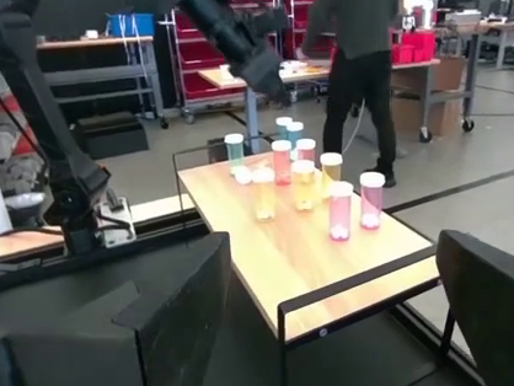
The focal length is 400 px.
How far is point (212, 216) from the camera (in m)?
0.495
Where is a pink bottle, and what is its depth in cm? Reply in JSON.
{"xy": [373, 180], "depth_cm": 43.6}
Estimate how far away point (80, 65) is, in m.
3.873
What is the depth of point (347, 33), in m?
2.067
